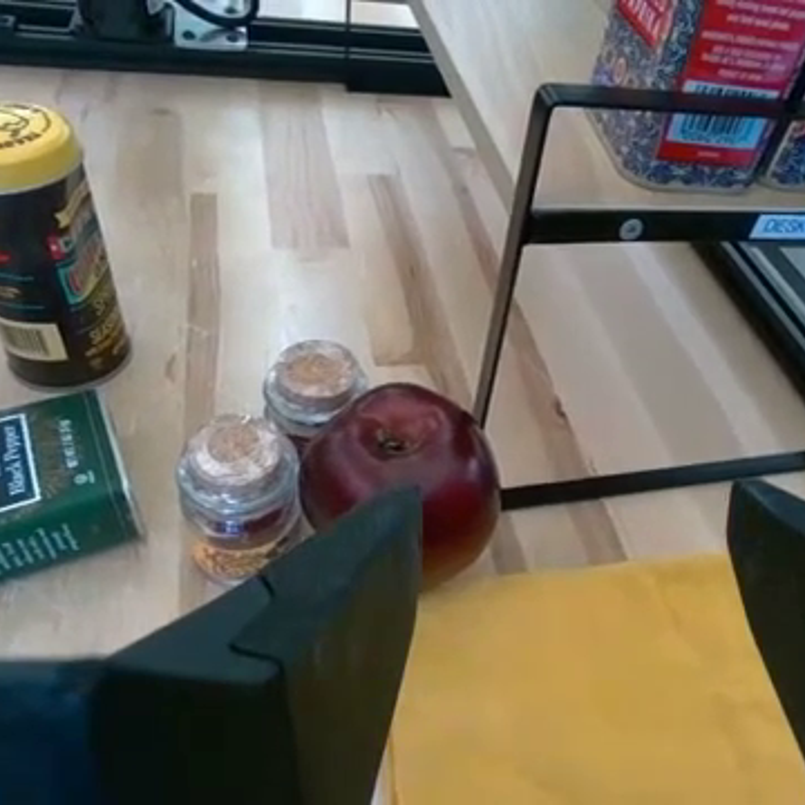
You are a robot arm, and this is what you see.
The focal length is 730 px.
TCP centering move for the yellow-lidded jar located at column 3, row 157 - left 18.4 cm; up 4.6 cm
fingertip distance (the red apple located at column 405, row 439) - 13.5 cm
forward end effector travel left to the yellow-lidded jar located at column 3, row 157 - 16.2 cm
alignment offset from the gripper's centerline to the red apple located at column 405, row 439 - left 4.5 cm; down 4.0 cm
